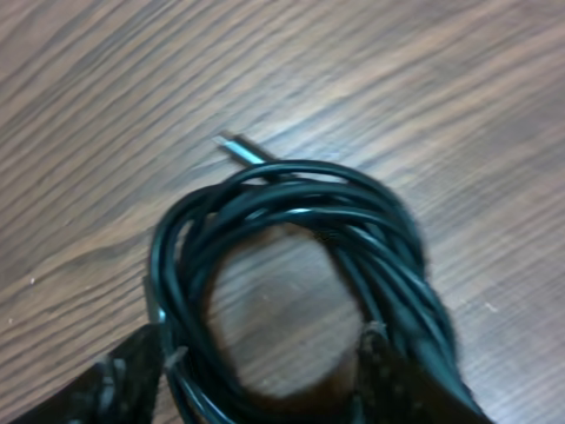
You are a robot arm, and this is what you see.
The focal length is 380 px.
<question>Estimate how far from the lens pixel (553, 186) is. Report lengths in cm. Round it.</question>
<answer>Somewhere near 16 centimeters.</answer>
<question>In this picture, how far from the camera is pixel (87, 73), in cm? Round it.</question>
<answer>Pixel (87, 73) sits about 18 centimeters away.</answer>
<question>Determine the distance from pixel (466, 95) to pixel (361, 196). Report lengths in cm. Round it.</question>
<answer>About 7 centimeters, straight-line.</answer>
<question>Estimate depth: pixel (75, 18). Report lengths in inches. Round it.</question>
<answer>It's roughly 7 inches from the lens.</answer>
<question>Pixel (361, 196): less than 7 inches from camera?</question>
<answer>yes</answer>
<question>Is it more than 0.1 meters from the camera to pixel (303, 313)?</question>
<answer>yes</answer>
